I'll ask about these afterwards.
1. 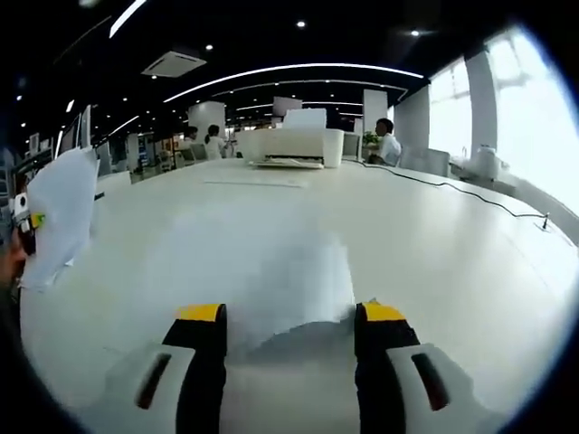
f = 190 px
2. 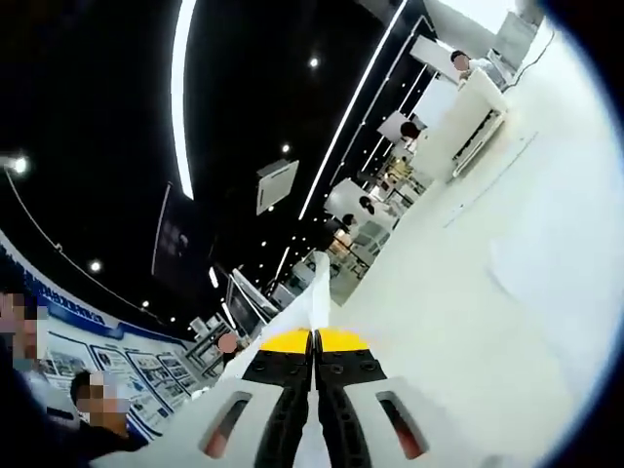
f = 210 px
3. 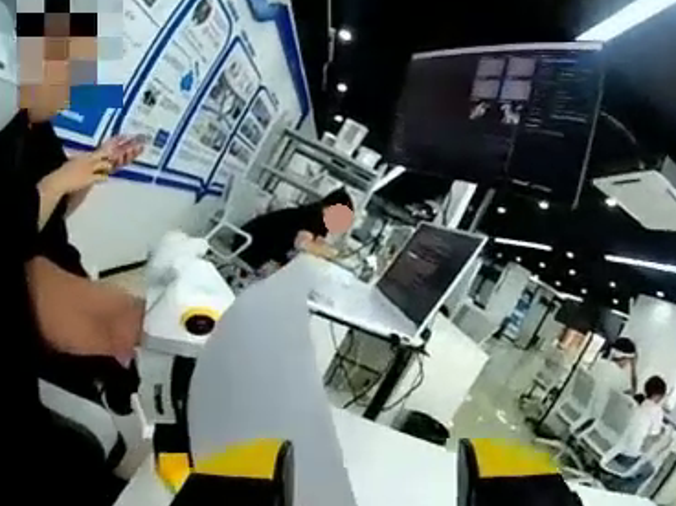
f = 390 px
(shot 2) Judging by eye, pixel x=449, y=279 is 0.216 m from the camera.
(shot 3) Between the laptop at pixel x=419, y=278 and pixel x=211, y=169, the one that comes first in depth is the laptop at pixel x=419, y=278.
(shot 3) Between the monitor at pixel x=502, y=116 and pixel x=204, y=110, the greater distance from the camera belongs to pixel x=204, y=110.
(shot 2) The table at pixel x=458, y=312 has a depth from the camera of 0.155 m.
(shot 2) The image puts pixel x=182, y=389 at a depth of 2.022 m.
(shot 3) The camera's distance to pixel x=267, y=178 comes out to 5.272 m.
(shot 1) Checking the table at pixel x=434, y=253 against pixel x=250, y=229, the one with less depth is the table at pixel x=434, y=253.
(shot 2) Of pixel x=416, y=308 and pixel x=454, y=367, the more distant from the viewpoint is pixel x=416, y=308.
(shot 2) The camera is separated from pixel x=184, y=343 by 4.355 m.
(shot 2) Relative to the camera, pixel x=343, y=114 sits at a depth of 3.683 m.
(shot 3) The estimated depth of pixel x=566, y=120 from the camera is 0.609 m.
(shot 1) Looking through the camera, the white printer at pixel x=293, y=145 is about 0.688 m away.
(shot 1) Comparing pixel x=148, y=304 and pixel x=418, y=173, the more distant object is pixel x=418, y=173.
